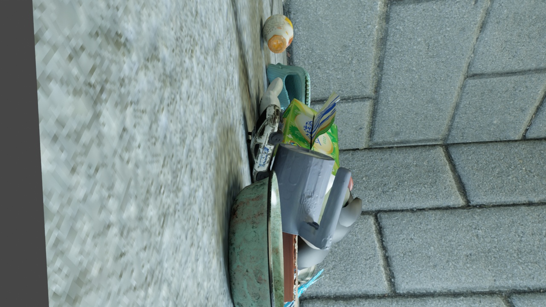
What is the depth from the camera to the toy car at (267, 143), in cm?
49.4
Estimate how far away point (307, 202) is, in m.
0.474
